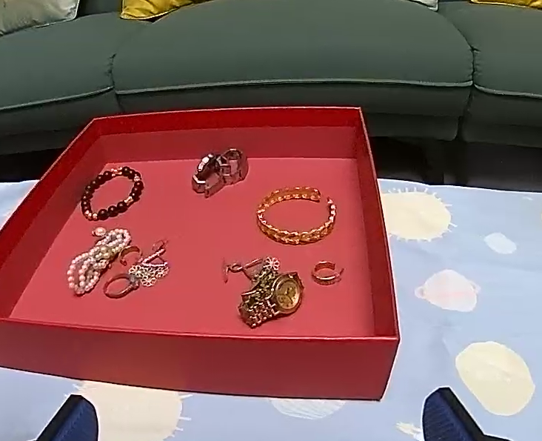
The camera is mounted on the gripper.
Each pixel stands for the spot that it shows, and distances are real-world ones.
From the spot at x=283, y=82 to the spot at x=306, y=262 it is 58.9 cm.
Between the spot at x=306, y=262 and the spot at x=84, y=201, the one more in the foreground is the spot at x=306, y=262.
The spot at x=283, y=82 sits 81.2 cm from the camera.
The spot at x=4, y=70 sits 89.6 cm from the camera.
